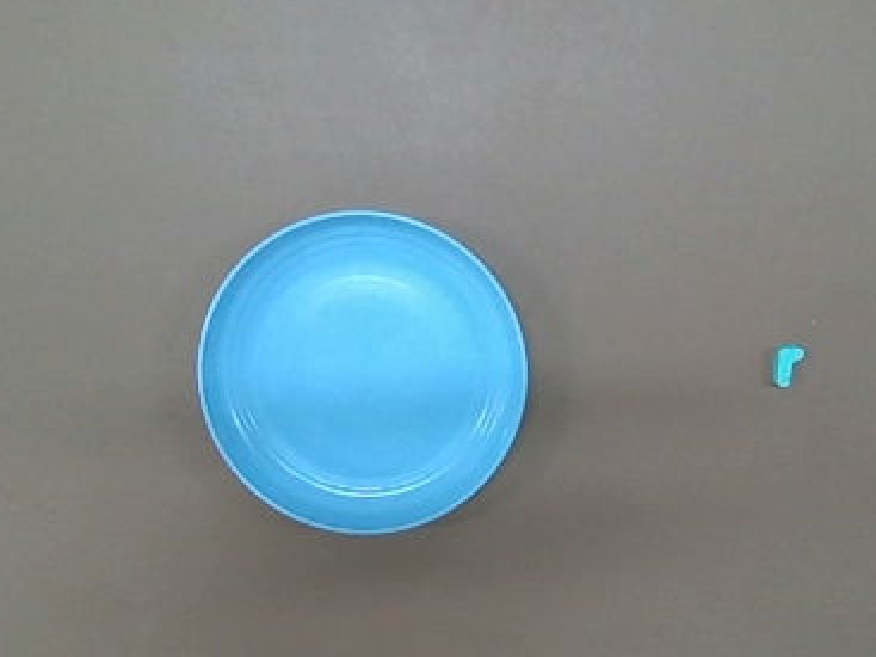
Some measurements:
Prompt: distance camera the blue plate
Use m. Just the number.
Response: 0.572

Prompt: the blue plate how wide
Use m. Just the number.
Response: 0.199

